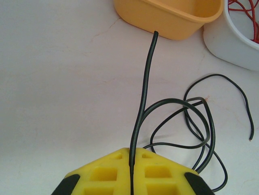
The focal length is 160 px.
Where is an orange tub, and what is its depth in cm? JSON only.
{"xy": [170, 18], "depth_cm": 21.1}
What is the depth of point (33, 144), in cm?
17.5
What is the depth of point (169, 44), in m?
0.263
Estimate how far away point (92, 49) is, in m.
0.225
